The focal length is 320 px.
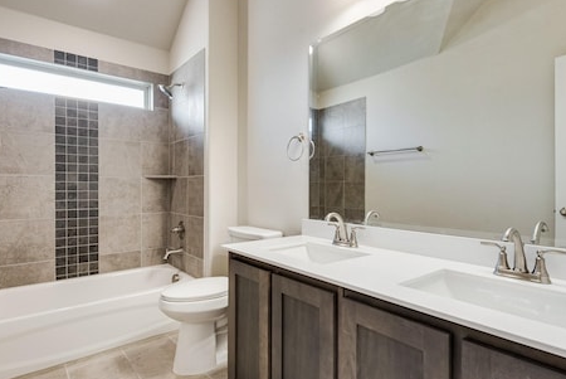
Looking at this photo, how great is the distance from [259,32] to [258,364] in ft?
7.27

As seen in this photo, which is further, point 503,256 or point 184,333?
point 184,333

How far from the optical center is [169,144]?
10.8ft

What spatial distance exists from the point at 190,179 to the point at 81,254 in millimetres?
1151

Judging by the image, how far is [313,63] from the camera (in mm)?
2015

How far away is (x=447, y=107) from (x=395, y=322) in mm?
978

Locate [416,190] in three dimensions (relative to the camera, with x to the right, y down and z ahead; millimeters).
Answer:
(635, 8, 1498)

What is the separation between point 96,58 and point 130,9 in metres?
0.52

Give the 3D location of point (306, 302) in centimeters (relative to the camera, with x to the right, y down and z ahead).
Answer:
(9, 42, 119)

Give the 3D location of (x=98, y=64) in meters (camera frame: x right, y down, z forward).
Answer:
(-1.64, -1.11, 2.90)

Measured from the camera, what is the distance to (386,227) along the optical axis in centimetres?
160

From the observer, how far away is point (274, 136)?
7.56ft

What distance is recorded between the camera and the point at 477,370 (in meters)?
0.73

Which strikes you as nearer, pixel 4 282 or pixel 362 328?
pixel 362 328

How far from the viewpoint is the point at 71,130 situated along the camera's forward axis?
278 cm

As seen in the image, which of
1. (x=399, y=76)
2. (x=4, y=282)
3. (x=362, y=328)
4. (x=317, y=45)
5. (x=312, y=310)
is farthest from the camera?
(x=4, y=282)

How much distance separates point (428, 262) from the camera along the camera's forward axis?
4.22 feet

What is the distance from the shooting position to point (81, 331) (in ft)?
7.08

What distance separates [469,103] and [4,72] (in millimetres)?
3282

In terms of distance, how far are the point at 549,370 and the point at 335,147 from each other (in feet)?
4.67

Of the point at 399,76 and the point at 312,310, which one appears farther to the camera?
the point at 399,76

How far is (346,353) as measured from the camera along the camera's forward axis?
3.39 ft

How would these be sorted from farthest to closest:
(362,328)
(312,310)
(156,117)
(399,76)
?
(156,117) > (399,76) > (312,310) > (362,328)
